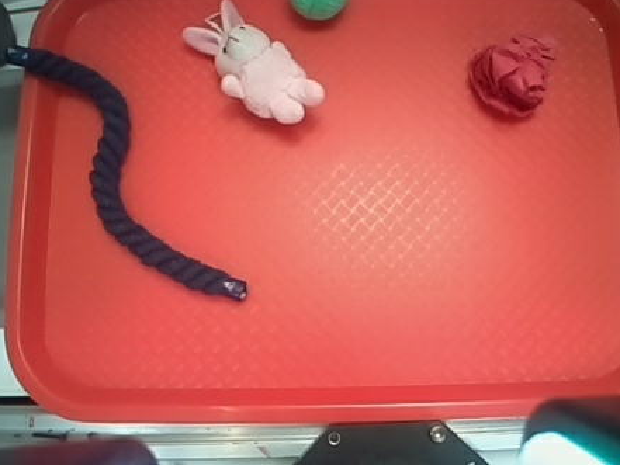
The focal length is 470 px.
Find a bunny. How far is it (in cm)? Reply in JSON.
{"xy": [263, 70], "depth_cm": 26.5}
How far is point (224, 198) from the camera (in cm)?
28.5
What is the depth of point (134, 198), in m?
0.28
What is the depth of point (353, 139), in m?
0.29
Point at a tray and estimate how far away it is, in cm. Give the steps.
Location: (347, 360)
Opposite edges: (341, 17), (341, 420)
Size in the image = 420 - 17 = 403 px
Real size ≈ 25.3 cm
Depth = focal length * real size / size in the image = 470 * 25.3 / 403 = 29.5 cm
